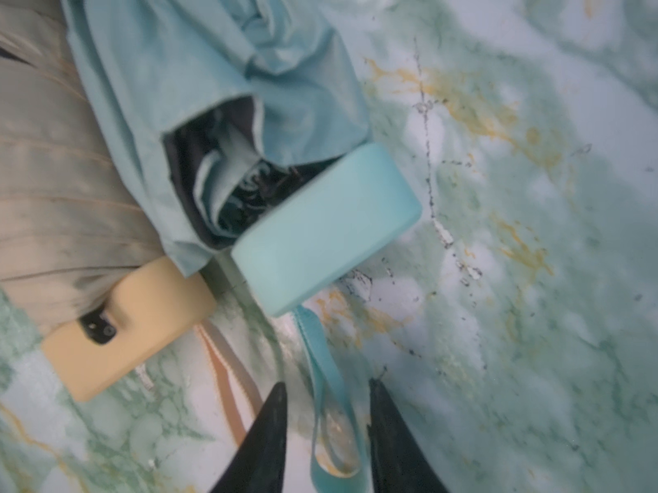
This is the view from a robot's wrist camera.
Looking at this photo, is the beige handle located at (127, 324) farther from the camera than pixel (316, 471)? True or false?
False.

I need the actual distance from the beige handle located at (127, 324) to pixel (439, 362), not the on-screen one. Use a full sentence.
distance from the beige handle located at (127, 324) to pixel (439, 362) is roughly 105 millimetres

Work out how far pixel (613, 74) is from the camera's viewpoint. Use a full sentence.
The camera is separated from pixel (613, 74) by 94 millimetres.

Compute the depth of pixel (606, 399) in camera coordinates. Use a full sentence.
The range from the camera to pixel (606, 399) is 101 millimetres.

Distance from pixel (606, 399) to pixel (289, 374)? Use a full sentence.
The straight-line distance between pixel (289, 374) and pixel (606, 399) is 113 millimetres.

Depth of pixel (3, 70) from the viewer? Use a full sentence.
The estimated depth of pixel (3, 70) from the camera is 74 millimetres.

Who's closer to the camera, pixel (439, 362) or pixel (346, 149)? Use a full sentence.
When pixel (439, 362) and pixel (346, 149) are compared by distance to the camera, the closer is pixel (346, 149).

How far is pixel (289, 374) from where the picture was taken? Use a full sentence.
Judging by eye, pixel (289, 374) is 110 millimetres from the camera.

